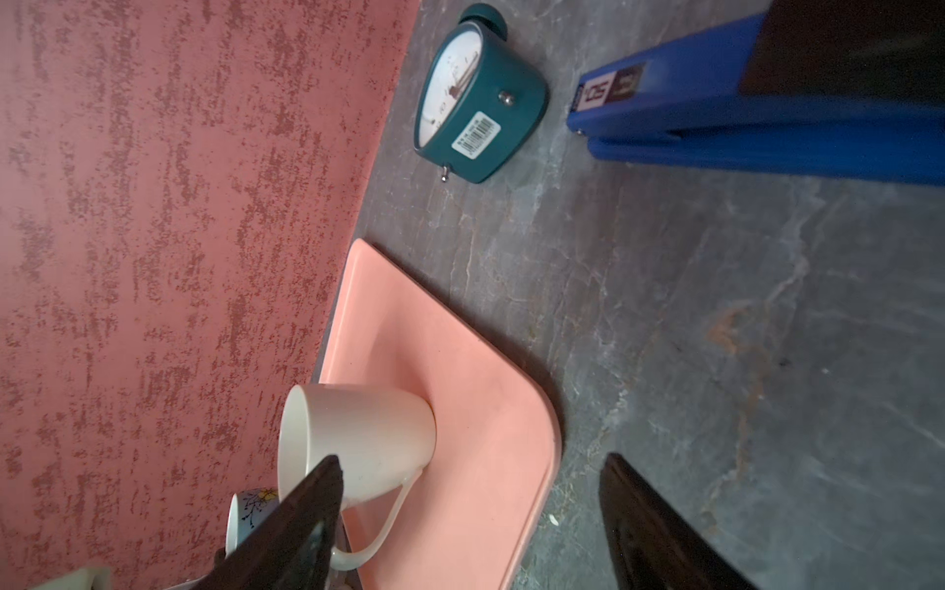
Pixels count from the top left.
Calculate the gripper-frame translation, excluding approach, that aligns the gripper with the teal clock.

right by 0.5 inches; up by 3.6 inches

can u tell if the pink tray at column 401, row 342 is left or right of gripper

left

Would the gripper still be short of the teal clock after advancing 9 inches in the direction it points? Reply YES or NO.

NO

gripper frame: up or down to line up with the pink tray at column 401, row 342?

down

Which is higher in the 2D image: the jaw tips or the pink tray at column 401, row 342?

the pink tray at column 401, row 342

